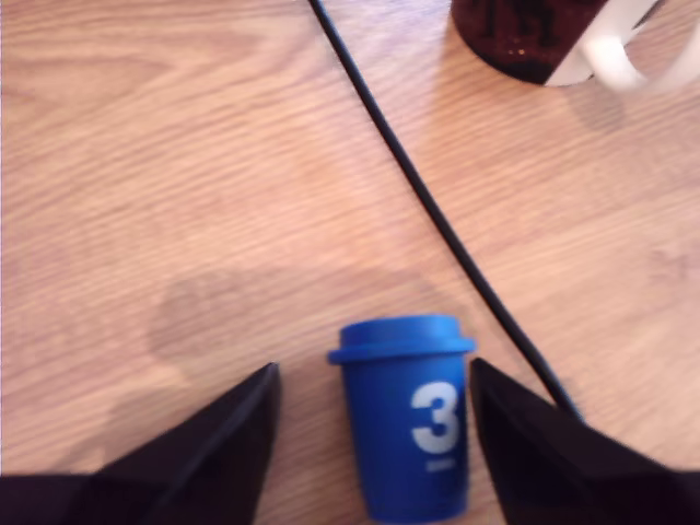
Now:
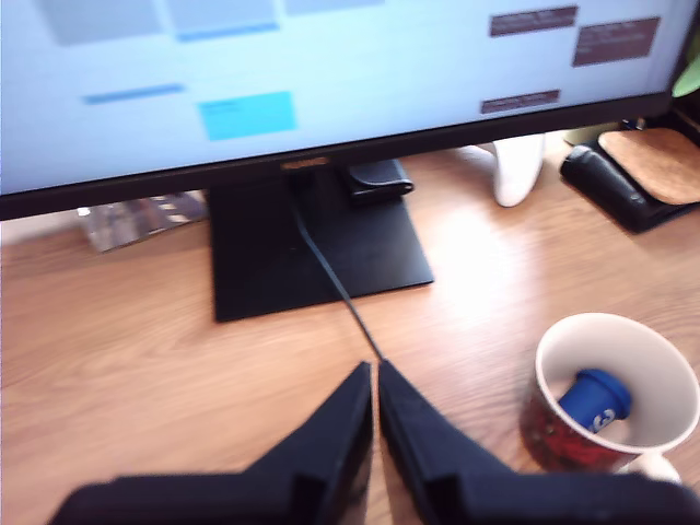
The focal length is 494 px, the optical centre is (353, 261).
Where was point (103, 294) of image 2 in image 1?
out of view
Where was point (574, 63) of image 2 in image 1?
out of view
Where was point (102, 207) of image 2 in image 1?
out of view
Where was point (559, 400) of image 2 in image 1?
out of view
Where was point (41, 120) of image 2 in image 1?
out of view
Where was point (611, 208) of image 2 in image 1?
out of view
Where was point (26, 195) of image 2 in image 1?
out of view
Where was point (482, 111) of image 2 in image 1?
out of view
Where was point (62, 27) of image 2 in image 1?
out of view
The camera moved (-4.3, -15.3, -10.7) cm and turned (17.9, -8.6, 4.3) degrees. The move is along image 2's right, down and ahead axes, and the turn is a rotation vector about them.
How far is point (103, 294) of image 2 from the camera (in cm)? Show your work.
Same point in image 1: out of view, so can't triangulate
Depth by eye ≈ 42.1 cm
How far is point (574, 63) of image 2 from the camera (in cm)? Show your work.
Same point in image 1: out of view, so can't triangulate
Depth by eye ≈ 32.6 cm
